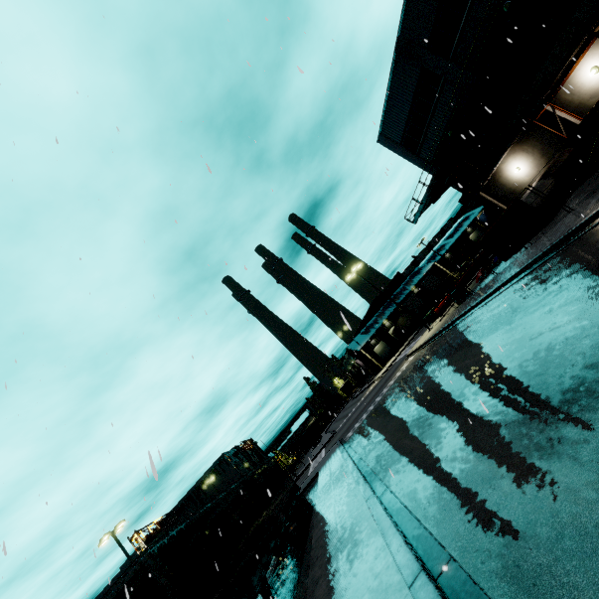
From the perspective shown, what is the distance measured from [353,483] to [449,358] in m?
7.36

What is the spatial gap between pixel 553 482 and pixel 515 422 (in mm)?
1997

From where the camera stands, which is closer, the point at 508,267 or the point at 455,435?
the point at 455,435

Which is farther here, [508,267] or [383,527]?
[508,267]

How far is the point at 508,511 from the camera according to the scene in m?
4.32

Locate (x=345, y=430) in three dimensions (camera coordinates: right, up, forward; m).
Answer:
(5.50, -15.25, 36.71)

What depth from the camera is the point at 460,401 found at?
930 cm

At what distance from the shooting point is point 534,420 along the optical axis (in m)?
5.32

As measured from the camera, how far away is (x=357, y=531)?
8.03 m

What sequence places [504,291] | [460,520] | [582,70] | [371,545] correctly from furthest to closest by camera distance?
[582,70]
[504,291]
[371,545]
[460,520]

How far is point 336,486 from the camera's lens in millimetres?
14957

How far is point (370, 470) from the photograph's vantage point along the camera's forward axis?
12447 millimetres

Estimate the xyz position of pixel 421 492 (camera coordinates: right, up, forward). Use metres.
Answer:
(2.82, -4.39, 7.14)

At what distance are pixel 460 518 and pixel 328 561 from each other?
491 centimetres

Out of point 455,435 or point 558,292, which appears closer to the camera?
point 455,435

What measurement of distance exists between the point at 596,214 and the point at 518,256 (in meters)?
8.89

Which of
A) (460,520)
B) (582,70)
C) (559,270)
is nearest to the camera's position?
(460,520)

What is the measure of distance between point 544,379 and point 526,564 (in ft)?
11.9

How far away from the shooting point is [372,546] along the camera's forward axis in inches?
260

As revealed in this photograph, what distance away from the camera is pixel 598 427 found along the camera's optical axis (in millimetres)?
3995

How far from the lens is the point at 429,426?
33.3ft

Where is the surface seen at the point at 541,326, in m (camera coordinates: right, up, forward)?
(6.28, -0.69, 8.06)

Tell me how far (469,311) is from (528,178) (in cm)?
1167
